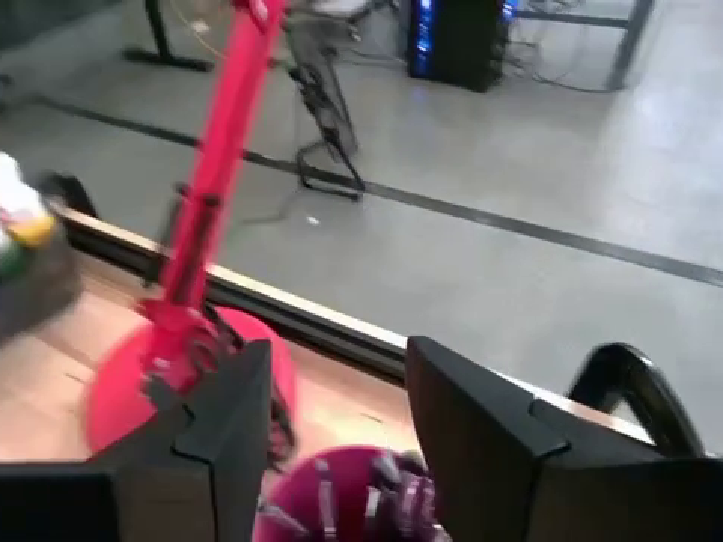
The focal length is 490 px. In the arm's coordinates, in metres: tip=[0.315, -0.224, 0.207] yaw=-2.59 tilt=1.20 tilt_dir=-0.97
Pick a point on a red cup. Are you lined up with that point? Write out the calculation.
Red cup: at (345, 490)
Spot straight below the gripper: (368, 533)
Error right in the image ~ -0.007 m
Error up in the image ~ 0.015 m
Image right, in the arm's axes = (cos(yaw), sin(yaw)) = (cos(-2.59), sin(-2.59)) = (-0.852, -0.524)
Image up, in the arm's axes = (-sin(yaw), cos(yaw)) = (0.524, -0.852)
Move = error right * image right + error up * image up = -0.007 * (-0.852, -0.524) + 0.015 * (0.524, -0.852) = (0.014, -0.009) m
New position = tip + move = (0.315, -0.224) + (0.014, -0.009) = (0.329, -0.233) m
Distance to move = sqrt(0.014**2 + (-0.009)**2) = 0.017 m
Lined up (within 0.02 m)? 0.017 < 0.02, so yes
